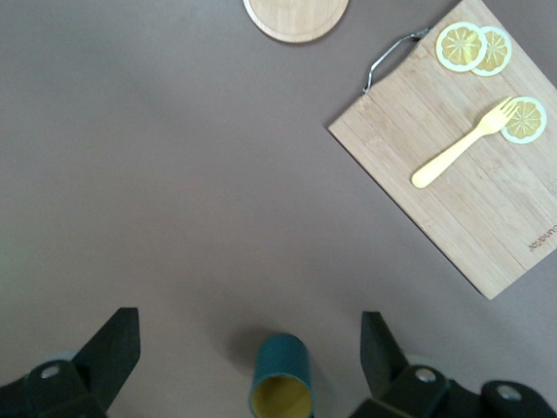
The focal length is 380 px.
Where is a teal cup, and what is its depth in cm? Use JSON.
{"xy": [281, 393], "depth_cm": 52.3}
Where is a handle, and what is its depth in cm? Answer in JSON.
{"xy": [439, 164], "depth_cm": 48.7}
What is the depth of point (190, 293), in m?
0.55
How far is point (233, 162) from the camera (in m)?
0.52
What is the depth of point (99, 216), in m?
0.54
